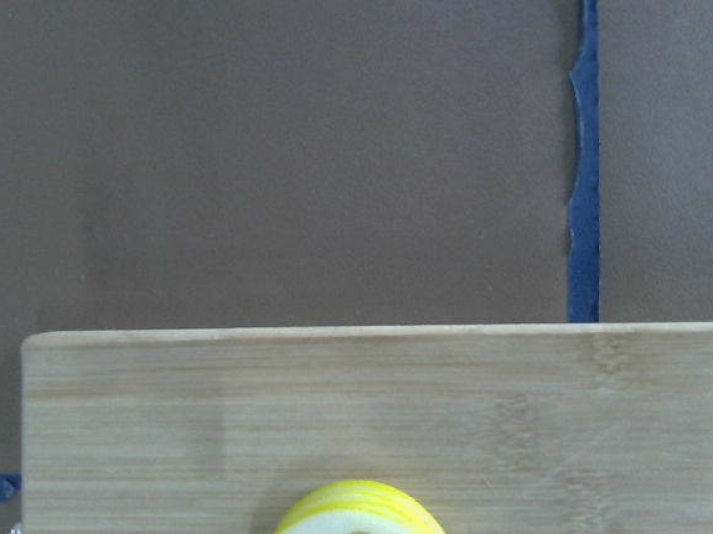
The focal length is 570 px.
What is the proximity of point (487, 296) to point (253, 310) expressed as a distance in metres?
0.08

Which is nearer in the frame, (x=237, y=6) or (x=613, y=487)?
(x=613, y=487)

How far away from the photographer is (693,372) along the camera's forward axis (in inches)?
6.78

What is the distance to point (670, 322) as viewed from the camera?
18.0cm

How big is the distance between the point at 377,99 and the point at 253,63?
0.04 m

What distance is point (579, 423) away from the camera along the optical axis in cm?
17.3

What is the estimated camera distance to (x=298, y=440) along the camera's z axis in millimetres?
178

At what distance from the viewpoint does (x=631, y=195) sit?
191 millimetres

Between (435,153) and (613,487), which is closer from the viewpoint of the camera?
(613,487)

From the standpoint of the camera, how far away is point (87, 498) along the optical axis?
181 mm

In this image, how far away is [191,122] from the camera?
0.654ft

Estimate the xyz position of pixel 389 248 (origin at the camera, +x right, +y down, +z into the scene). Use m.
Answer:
(0.011, -0.006, 0.195)

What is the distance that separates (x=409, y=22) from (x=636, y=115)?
82 millimetres

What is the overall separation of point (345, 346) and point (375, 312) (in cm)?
2.2

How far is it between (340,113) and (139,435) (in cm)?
12.4

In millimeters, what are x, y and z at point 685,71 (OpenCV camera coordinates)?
(109, -65, 190)

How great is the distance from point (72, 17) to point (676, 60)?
20.9 cm

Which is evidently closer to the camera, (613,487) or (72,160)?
(613,487)

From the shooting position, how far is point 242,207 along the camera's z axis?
19.8 centimetres

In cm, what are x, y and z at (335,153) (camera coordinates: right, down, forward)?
(-0.7, -3.9, 19.6)

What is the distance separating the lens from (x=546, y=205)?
0.630 ft
